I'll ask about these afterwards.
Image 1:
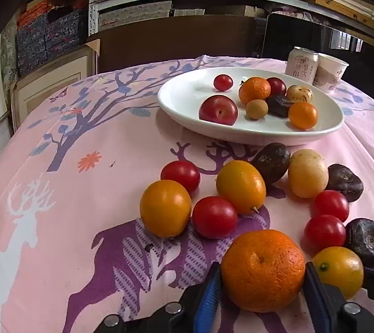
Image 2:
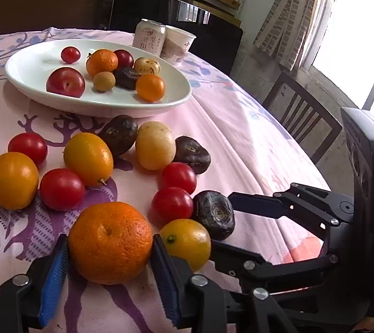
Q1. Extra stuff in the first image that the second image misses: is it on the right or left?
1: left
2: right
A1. 1

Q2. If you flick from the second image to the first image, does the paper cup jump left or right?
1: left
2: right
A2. 2

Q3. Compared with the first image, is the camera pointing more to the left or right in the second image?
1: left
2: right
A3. 2

